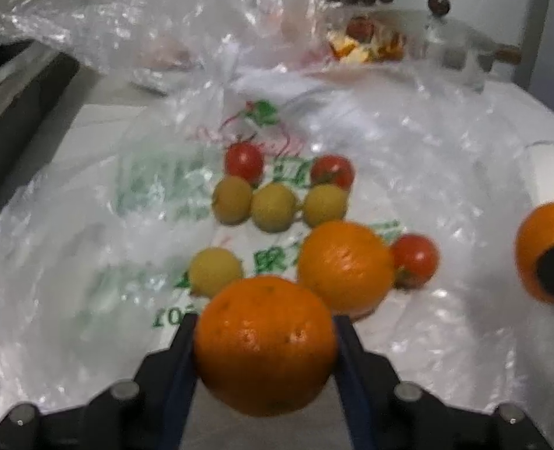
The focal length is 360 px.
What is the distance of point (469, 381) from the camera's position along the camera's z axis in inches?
5.32

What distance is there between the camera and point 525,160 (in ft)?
0.612

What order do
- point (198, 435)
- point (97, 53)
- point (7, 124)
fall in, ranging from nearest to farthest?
point (198, 435), point (7, 124), point (97, 53)

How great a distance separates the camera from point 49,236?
0.540 ft

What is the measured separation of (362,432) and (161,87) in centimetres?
32.5

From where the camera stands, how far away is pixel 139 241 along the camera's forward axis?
0.643 feet

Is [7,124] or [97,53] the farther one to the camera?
[97,53]

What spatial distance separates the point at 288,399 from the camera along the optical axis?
8.9 centimetres

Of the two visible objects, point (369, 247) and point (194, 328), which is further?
point (369, 247)

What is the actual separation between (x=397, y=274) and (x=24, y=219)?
182mm

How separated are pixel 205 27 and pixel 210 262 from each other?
21.5 centimetres

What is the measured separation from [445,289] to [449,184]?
0.075 metres

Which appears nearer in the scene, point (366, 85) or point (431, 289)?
point (431, 289)

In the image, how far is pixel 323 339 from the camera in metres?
0.096

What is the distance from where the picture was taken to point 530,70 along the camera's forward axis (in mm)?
714

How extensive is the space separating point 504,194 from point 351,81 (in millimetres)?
124

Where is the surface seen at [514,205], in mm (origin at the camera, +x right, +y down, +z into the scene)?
(144, -13, 181)

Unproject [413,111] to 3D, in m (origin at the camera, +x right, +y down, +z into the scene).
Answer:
(0.089, -0.074, 0.212)

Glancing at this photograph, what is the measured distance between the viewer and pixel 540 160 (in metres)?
0.231

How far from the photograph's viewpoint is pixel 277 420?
129mm

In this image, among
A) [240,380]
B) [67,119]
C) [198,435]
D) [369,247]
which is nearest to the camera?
[240,380]

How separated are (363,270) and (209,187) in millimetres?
122

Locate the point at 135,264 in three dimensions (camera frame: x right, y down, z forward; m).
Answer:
(-0.078, 0.021, 0.186)
